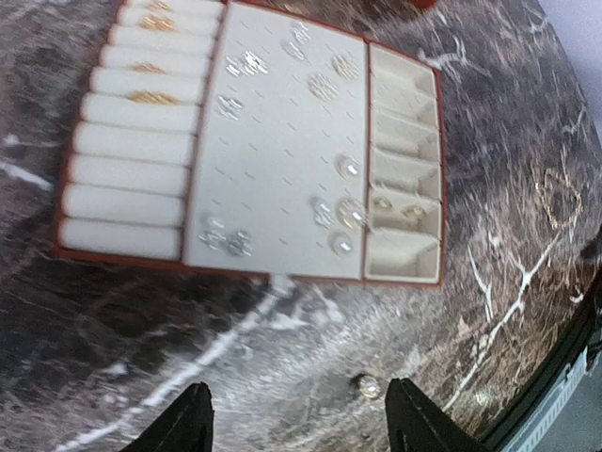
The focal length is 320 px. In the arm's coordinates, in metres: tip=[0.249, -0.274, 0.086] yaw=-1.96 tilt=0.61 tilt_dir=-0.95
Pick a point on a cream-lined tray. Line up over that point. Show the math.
Cream-lined tray: at (251, 138)
Spot straight below the gripper: (249, 341)
Gap right in the image ≈ -0.003 m
Gap up in the image ≈ 0.102 m
Image right, in the arm's axes = (cos(yaw), sin(yaw)) = (cos(-1.96), sin(-1.96)) = (-0.379, -0.925)
Image up, in the arm's axes = (-sin(yaw), cos(yaw)) = (0.925, -0.379)
Move = gap right * image right + gap up * image up = -0.003 * (-0.379, -0.925) + 0.102 * (0.925, -0.379) = (0.095, -0.036) m
Target = tip + move = (0.249, -0.274) + (0.095, -0.036) = (0.344, -0.310) m
Distance to move = sqrt(0.095^2 + (-0.036)^2) = 0.102 m
Lined up before the move (within 0.02 m)? 0.102 >= 0.02, so no
